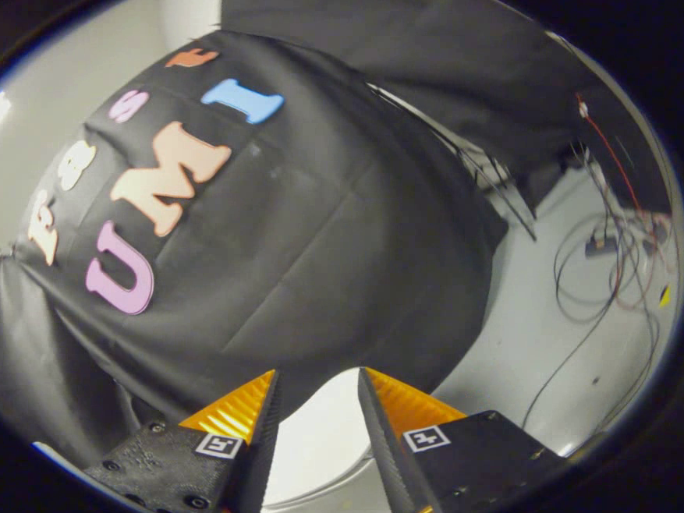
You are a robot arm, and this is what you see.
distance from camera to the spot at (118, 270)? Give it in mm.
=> 584 millimetres.
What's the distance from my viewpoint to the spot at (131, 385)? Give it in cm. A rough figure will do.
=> 48 centimetres.
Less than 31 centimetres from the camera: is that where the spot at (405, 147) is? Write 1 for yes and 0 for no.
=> 0
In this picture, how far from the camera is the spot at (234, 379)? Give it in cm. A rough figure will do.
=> 59 centimetres.
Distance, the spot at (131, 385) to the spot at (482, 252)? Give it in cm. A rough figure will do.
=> 128 centimetres.
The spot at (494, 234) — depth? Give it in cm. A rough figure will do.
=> 80 centimetres.
